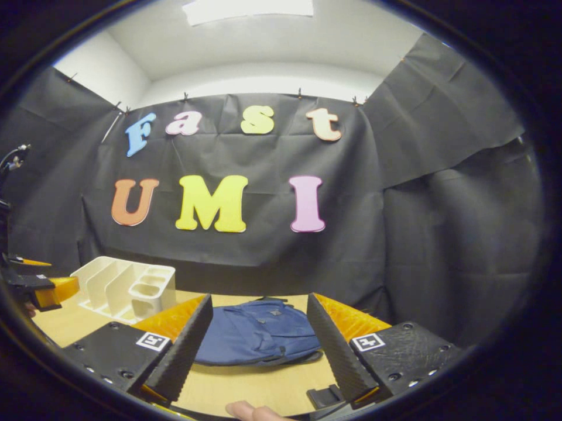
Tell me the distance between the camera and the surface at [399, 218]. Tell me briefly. It's about 73.2 cm away.
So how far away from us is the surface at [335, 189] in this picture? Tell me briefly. It's roughly 89.8 cm from the lens.
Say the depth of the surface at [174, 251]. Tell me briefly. That's 77.4 cm.
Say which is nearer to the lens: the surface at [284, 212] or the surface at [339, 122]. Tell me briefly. It's the surface at [284, 212].
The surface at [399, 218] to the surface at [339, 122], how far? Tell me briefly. roughly 73.1 cm
